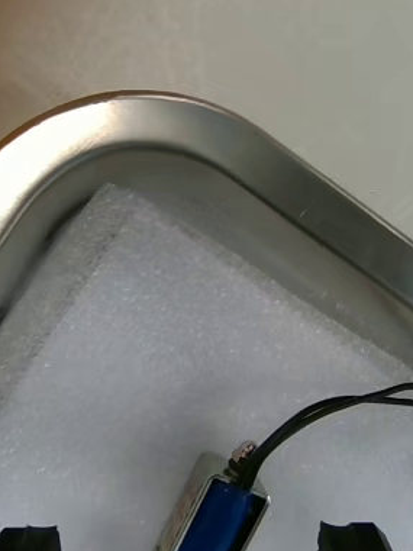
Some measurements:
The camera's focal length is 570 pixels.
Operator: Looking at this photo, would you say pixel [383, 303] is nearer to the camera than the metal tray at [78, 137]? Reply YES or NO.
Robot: NO
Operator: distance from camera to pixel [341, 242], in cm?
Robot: 11.4 cm
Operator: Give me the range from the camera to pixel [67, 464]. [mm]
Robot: 132 mm
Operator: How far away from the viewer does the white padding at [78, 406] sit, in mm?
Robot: 132 mm
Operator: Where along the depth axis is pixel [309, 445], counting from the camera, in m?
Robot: 0.144 m
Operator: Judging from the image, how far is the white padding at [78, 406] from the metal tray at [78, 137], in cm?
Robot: 6.3 cm
